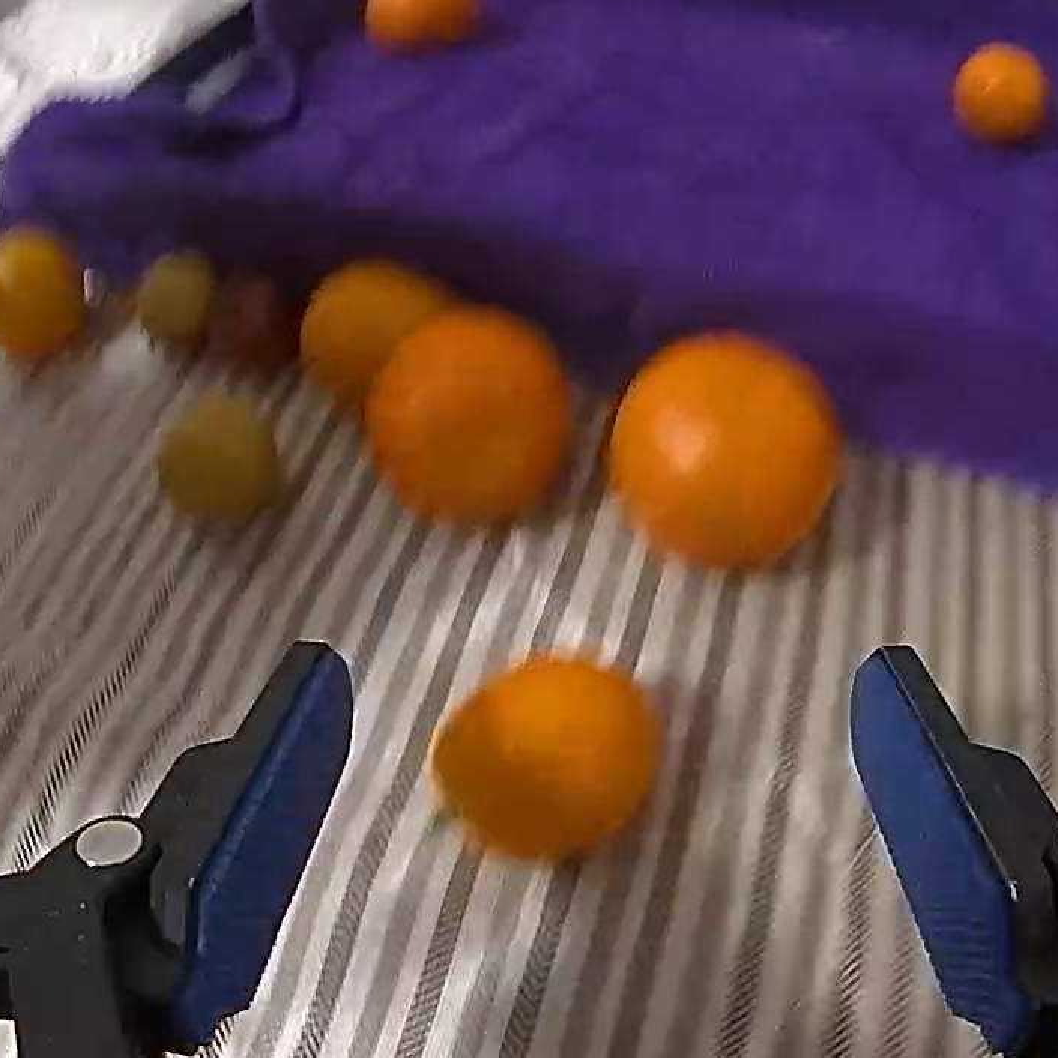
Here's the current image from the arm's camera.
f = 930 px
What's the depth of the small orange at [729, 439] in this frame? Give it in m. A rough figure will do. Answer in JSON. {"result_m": 0.16}
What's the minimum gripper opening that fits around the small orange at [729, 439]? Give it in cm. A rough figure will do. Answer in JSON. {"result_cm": 4}
